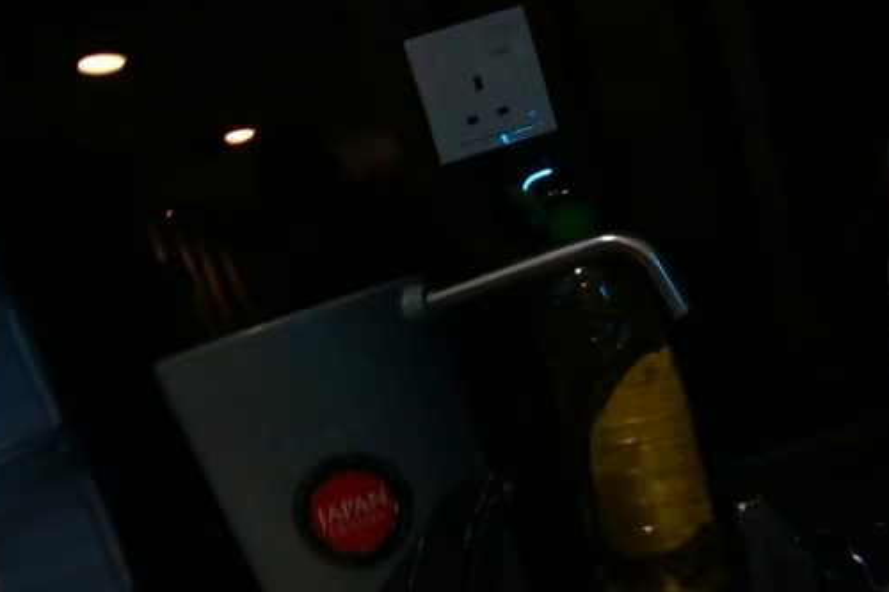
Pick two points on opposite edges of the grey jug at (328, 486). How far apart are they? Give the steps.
True size ~ 11.7 cm
Opposite edges: (234, 534), (467, 418)
Apparent size = sqrt((467 - 234)**2 + (534 - 418)**2) = 260 px
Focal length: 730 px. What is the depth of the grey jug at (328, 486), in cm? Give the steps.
Depth = focal length * true size / apparent size = 730 * 11.7 / 260 = 32.9 cm
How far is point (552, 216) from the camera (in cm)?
42.7
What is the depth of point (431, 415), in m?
0.328
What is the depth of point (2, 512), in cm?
35.4
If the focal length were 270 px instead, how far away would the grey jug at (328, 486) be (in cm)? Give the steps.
Depth = focal length * true size / apparent size = 270 * 11.7 / 260 = 12.2 cm
